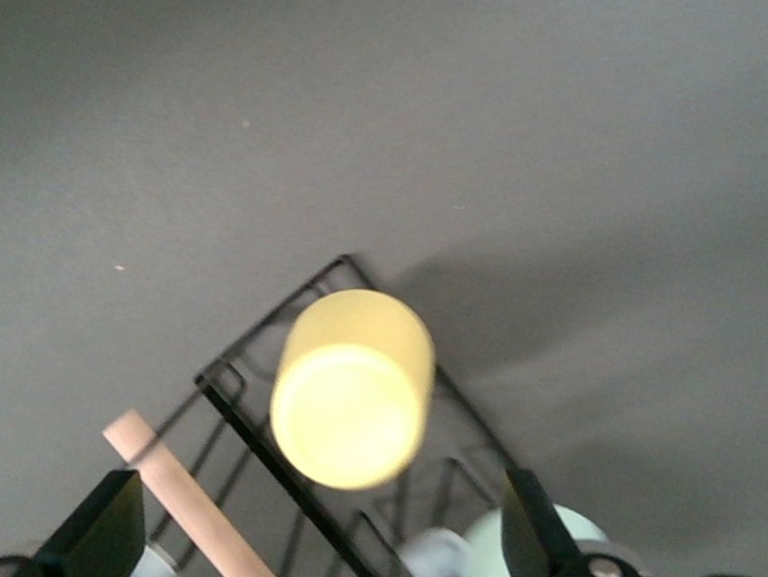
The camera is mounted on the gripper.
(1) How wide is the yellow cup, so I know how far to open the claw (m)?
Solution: 0.059
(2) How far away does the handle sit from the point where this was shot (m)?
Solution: 0.224
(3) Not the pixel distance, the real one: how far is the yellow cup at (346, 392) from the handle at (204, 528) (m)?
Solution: 0.073
